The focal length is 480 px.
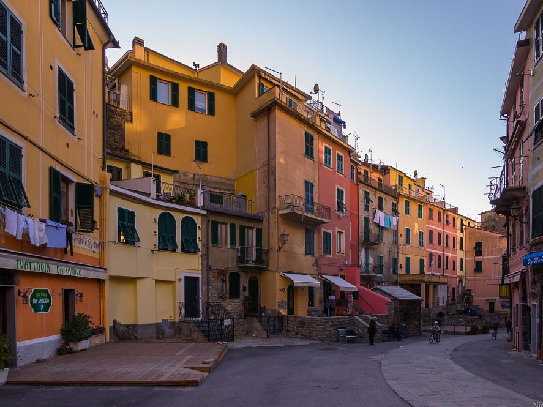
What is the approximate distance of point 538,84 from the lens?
18.9 m

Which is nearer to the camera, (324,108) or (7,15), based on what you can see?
(7,15)

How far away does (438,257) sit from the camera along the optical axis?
57.6 metres

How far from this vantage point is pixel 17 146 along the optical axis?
1272cm

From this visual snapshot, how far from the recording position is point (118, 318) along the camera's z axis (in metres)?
20.6

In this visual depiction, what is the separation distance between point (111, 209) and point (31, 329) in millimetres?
6915

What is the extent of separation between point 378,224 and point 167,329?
27153 mm

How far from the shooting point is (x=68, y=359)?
1435cm

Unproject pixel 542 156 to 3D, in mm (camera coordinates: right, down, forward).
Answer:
(10457, -1799, 18154)

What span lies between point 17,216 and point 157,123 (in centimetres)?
1853

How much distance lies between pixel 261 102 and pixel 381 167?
889 inches

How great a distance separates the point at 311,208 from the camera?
1282 inches

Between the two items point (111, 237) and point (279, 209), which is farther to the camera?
point (279, 209)

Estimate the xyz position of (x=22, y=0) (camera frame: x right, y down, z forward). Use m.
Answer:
(-6.84, -5.58, 13.26)

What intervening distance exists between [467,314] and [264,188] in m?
34.1

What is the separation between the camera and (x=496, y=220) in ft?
217

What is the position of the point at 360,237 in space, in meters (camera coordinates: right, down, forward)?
(7.71, 2.90, 40.90)

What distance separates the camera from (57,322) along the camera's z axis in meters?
15.3

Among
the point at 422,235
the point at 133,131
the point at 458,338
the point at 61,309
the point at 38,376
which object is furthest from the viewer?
the point at 422,235

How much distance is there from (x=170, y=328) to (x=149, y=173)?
8.60 meters

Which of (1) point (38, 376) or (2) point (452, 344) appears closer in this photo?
(1) point (38, 376)

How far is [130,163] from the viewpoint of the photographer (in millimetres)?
25066

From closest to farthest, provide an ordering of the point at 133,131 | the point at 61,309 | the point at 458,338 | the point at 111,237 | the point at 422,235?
the point at 61,309 < the point at 111,237 < the point at 133,131 < the point at 458,338 < the point at 422,235
